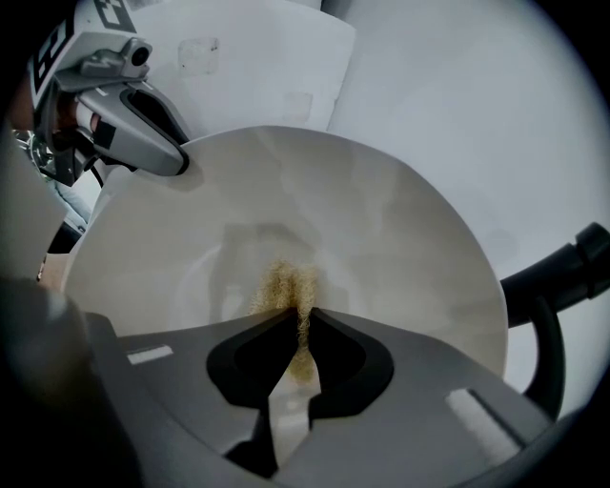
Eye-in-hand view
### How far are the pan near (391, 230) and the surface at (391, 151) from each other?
16.1 centimetres.

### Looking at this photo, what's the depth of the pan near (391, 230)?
11.0 centimetres.

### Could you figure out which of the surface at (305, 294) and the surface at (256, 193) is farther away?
The surface at (256, 193).

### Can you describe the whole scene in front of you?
A large, pale, rounded vessel fills the middle of the view, with tan, grainy or bristly material near the tips of the near gripper. Another gripper is at the vessel's rim in the upper left, and a black handle-like part is on the right. The surfaces behind are mostly white.

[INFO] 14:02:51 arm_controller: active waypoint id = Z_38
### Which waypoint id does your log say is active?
Z_38

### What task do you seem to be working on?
Scrubbing or scooping inside a white vessel

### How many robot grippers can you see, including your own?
You can see two grippers.

